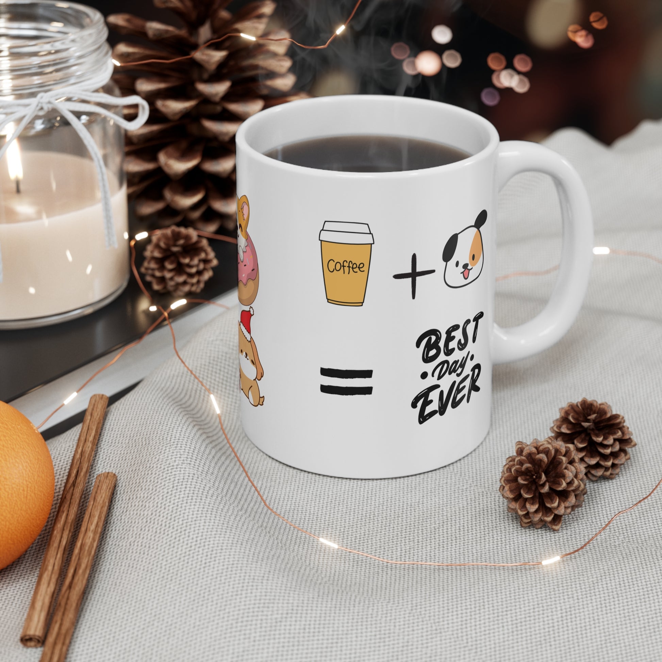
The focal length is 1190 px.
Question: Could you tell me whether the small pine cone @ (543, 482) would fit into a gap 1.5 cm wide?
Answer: No

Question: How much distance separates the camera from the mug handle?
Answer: Somewhere near 39.3 cm.

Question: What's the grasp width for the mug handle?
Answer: Somewhere near 3.7 cm.

